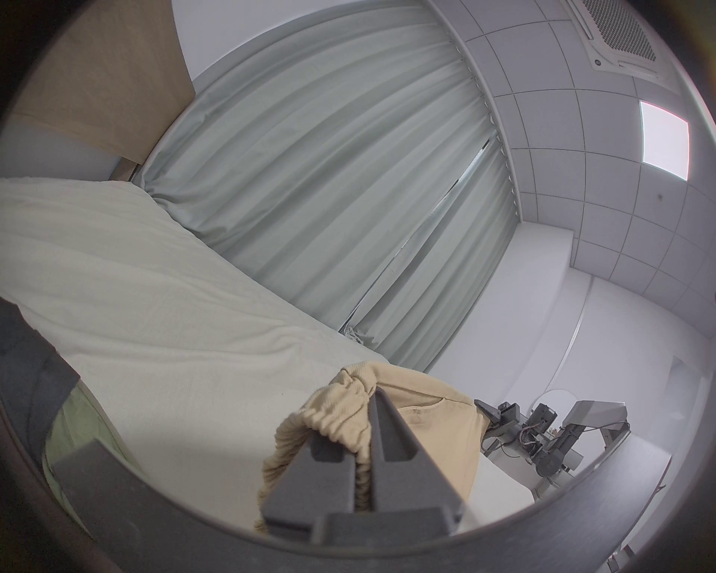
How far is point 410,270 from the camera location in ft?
4.587

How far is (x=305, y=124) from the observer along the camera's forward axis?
75.9cm

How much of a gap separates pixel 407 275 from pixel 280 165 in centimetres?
107.1

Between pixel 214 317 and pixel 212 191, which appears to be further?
pixel 212 191

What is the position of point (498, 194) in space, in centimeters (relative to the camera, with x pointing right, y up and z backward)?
(155.1, 101.5, -170.7)

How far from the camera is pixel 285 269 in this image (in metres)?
1.001

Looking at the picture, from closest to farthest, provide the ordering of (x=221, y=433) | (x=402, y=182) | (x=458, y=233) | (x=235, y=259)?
(x=221, y=433) < (x=235, y=259) < (x=402, y=182) < (x=458, y=233)

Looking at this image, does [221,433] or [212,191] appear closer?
[221,433]

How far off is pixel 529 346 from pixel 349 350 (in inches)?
77.89

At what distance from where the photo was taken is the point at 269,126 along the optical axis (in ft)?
2.255

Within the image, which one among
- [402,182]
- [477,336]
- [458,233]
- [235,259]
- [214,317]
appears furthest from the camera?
[477,336]

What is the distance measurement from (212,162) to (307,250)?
2.092 feet

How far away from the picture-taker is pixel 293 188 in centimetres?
89.8

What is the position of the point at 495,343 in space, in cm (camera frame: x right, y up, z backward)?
(149.8, -61.4, -178.5)

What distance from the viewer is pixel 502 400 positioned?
1.548m

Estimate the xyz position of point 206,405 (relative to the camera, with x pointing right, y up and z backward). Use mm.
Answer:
(-205, -162, -195)

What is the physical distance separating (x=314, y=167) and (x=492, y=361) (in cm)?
233.3

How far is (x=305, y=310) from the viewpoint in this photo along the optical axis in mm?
1145

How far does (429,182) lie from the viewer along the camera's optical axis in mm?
1231

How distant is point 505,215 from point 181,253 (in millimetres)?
2838

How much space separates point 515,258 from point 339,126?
2.463 m

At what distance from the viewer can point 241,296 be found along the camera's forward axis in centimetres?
61.5

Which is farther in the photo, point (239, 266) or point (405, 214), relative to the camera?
point (405, 214)
